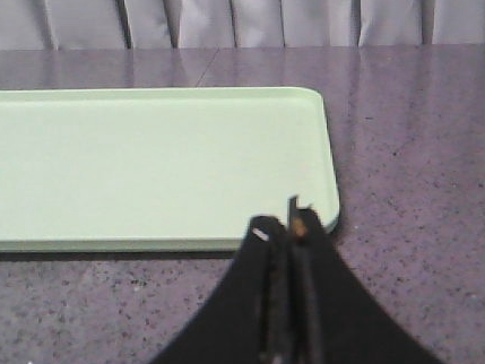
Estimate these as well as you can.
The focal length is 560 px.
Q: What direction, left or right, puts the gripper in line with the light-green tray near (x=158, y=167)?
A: The answer is left.
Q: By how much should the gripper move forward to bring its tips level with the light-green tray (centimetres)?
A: 26.5 cm.
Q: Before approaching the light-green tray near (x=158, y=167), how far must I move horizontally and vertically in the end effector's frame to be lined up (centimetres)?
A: Go 8.9 cm to the left and 11.6 cm down.
